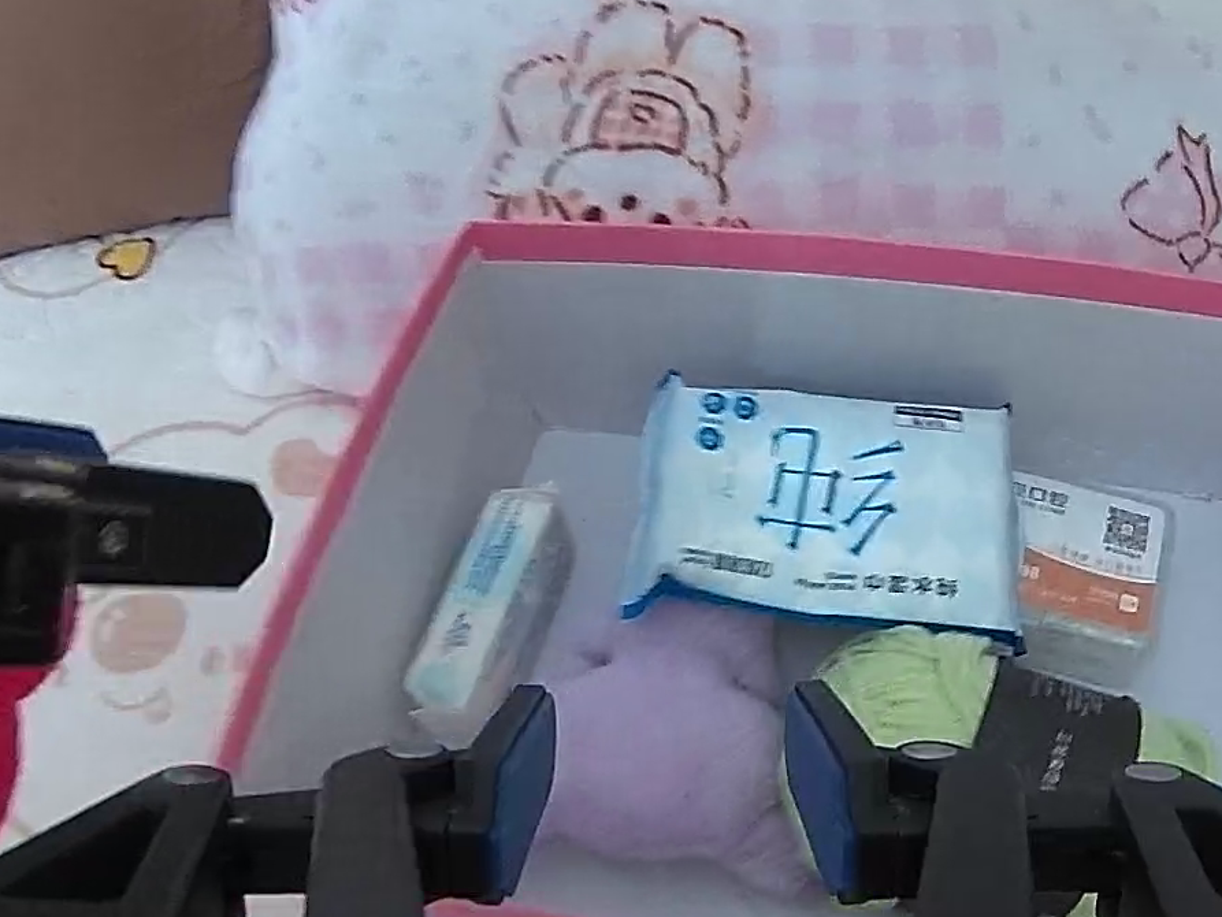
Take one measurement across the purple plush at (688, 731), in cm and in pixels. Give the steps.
True size: about 7.7 cm
Edges: (680, 861), (696, 604)
Apparent size = sqrt((696 - 680)^2 + (861 - 604)^2) = 257 px
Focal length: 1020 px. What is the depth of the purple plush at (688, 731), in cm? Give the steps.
Depth = focal length * true size / apparent size = 1020 * 7.7 / 257 = 30.6 cm
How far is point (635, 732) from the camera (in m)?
0.28
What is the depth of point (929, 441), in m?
0.30
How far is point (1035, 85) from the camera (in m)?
0.32
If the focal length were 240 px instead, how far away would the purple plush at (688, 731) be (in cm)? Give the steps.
Depth = focal length * true size / apparent size = 240 * 7.7 / 257 = 7.2 cm
